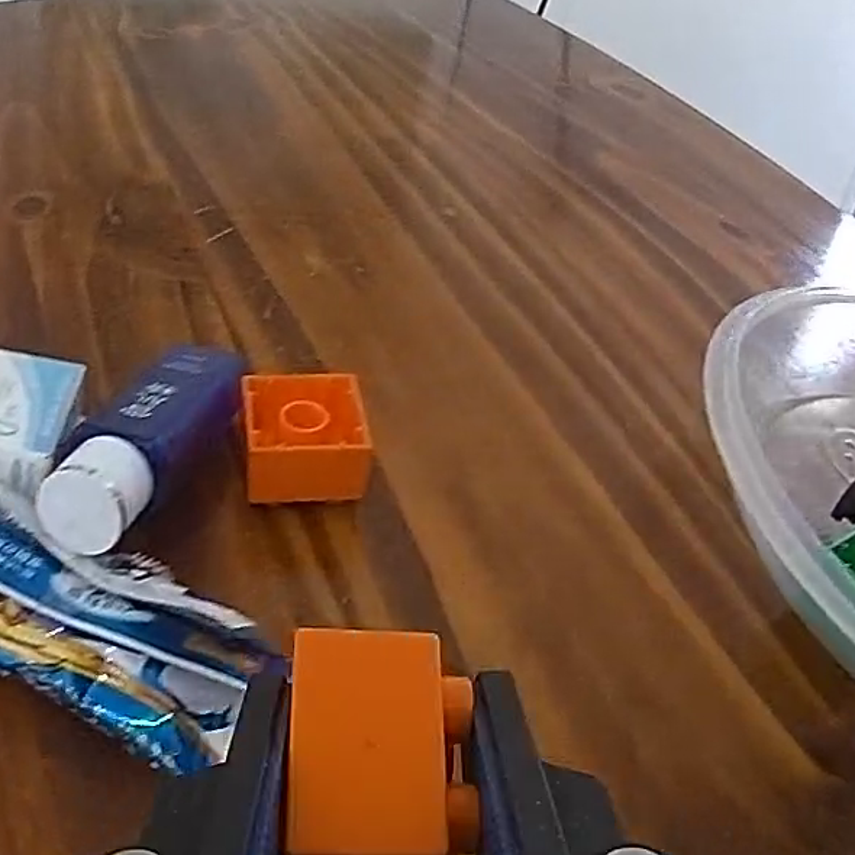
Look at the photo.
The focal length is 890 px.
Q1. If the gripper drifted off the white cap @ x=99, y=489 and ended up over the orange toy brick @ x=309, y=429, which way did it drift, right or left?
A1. right

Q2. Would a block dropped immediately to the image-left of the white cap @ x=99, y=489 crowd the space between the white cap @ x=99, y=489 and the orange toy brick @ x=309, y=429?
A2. no

